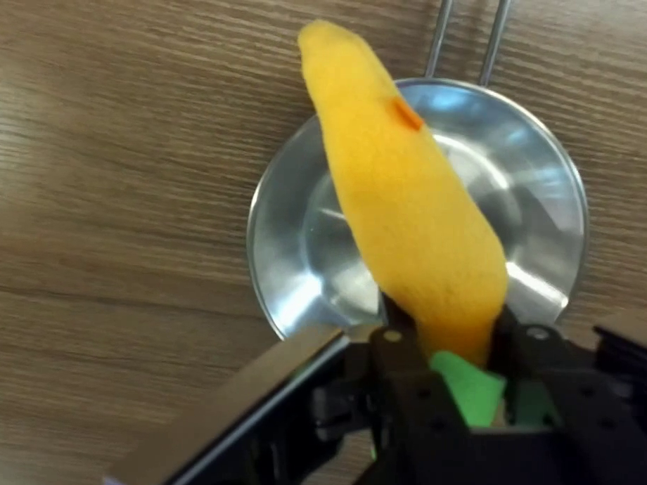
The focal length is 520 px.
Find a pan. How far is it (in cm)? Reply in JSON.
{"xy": [317, 295], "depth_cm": 24.8}
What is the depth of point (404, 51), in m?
0.211
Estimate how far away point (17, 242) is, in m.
0.251
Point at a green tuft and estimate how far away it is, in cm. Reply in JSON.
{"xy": [470, 386], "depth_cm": 9.9}
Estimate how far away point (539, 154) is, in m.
0.201
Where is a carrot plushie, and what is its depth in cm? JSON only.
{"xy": [411, 204], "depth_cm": 14.6}
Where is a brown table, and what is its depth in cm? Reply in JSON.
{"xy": [56, 211], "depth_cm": 24.5}
